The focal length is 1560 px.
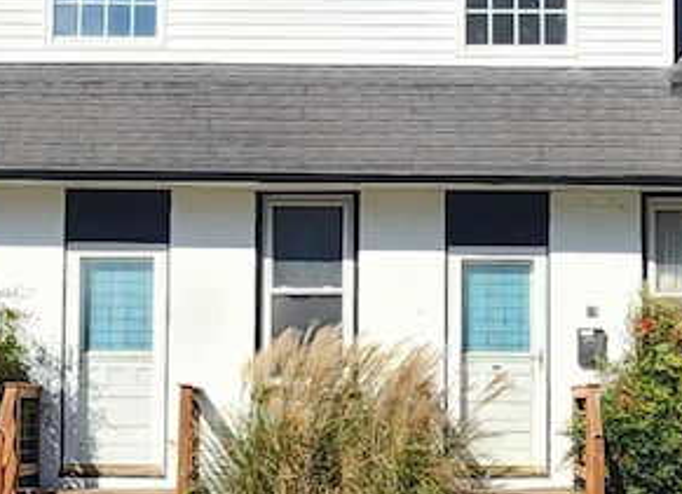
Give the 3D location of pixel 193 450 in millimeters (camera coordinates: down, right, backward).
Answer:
(1725, -1251, -13186)

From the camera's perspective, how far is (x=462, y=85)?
48.3 feet

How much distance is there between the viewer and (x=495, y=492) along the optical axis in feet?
43.4

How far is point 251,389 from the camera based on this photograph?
12.9 m

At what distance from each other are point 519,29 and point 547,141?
174 cm

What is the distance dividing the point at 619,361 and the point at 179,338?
394cm

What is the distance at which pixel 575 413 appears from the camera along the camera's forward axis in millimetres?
14025

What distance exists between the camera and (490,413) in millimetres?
14320

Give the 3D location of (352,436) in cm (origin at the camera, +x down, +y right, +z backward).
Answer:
(149, 9, -1231)

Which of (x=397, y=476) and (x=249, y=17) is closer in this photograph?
(x=397, y=476)

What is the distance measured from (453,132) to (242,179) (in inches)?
78.5

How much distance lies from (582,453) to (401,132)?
3.28 meters

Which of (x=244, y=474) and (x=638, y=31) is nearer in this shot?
(x=244, y=474)

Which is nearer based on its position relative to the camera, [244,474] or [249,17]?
[244,474]

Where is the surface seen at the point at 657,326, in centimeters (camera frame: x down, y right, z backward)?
(69, 273, -1363)

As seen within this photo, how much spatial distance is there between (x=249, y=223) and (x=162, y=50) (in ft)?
7.17

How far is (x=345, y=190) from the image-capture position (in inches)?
565

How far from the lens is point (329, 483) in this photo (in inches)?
484

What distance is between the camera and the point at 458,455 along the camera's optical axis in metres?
13.1

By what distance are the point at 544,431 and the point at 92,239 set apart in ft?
14.7

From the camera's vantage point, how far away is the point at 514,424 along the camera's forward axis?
47.1 feet
